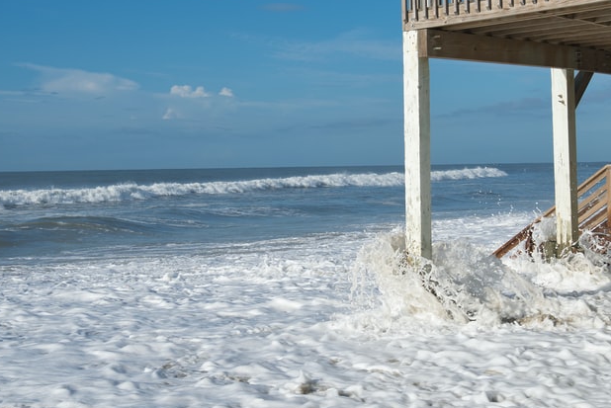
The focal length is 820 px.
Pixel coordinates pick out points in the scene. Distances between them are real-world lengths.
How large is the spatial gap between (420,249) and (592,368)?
2345mm

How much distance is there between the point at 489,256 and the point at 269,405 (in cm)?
393

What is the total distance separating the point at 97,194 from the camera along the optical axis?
41.7 metres

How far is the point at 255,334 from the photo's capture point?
8.55m

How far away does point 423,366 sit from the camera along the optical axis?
6.66 m

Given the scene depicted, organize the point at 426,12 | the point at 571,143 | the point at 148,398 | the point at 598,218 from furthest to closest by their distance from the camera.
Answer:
the point at 598,218 → the point at 571,143 → the point at 426,12 → the point at 148,398

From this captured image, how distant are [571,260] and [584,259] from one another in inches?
6.6

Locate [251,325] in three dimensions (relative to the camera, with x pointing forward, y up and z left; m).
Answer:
(9.12, -1.34, 0.59)

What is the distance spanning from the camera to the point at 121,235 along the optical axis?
23.6 metres

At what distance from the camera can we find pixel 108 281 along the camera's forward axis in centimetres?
1360

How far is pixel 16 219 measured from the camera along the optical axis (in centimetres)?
2896

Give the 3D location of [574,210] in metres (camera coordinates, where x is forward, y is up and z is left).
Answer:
(11.09, -0.09, -3.68)

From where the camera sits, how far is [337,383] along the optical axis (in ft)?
20.5

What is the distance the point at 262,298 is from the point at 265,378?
14.7 ft

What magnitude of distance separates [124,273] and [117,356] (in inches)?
282

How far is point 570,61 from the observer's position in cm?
1008

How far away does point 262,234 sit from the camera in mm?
22879

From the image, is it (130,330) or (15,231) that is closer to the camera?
(130,330)

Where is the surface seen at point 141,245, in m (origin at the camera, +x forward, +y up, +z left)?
(20.64, -1.03, 4.09)

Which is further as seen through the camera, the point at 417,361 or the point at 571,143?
the point at 571,143

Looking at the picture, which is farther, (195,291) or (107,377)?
(195,291)

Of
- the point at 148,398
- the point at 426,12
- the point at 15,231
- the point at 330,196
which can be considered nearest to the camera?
the point at 148,398

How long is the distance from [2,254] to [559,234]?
1330cm
